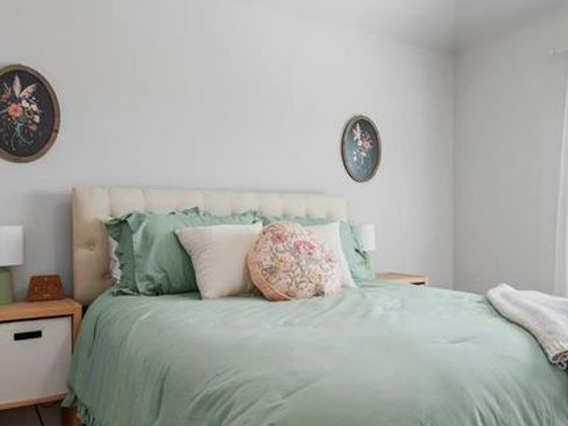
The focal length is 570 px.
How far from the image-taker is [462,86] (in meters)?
4.32

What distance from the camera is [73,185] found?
2.94m

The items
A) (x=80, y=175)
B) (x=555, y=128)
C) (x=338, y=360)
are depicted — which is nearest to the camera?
(x=338, y=360)

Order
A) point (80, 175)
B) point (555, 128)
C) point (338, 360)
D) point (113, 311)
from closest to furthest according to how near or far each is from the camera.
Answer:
1. point (338, 360)
2. point (113, 311)
3. point (80, 175)
4. point (555, 128)

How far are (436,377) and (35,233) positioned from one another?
7.34 feet

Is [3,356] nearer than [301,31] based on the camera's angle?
Yes

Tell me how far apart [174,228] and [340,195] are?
1.46 m

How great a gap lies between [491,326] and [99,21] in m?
2.46

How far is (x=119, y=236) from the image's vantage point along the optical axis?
2767mm

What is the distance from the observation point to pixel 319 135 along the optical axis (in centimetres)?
377

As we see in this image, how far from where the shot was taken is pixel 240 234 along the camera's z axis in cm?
263

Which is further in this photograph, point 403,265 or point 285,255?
point 403,265

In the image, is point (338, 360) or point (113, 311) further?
point (113, 311)

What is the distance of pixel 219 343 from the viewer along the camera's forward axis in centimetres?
156

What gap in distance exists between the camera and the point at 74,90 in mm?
2939

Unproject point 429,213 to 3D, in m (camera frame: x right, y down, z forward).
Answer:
(1.13, 0.00, 4.27)

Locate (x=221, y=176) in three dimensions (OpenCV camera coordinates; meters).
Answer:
(-0.35, -0.21, 3.37)

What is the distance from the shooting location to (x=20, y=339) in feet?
7.93

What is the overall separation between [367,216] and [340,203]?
0.39m

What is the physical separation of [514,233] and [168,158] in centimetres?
238

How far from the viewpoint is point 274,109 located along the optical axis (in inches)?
141

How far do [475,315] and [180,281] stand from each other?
133 centimetres

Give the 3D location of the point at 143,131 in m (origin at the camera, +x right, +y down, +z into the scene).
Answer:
(-0.74, -0.44, 3.13)
